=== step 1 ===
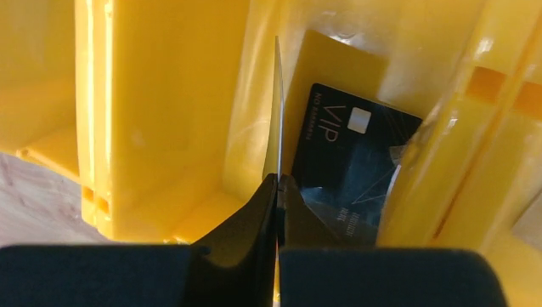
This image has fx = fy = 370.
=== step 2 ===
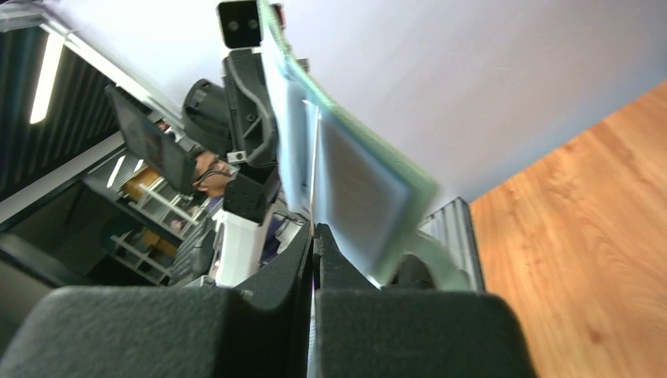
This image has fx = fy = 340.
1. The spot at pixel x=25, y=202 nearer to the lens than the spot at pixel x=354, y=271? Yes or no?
No.
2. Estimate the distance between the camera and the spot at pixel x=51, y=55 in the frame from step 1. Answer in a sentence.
I'd estimate 22.5cm.
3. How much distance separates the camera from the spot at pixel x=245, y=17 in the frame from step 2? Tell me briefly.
Roughly 30.1cm from the viewpoint.
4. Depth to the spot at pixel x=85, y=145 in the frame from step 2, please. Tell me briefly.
Roughly 413.7cm from the viewpoint.
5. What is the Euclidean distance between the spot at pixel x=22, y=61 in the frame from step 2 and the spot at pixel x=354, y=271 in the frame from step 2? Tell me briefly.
Approximately 366.2cm.
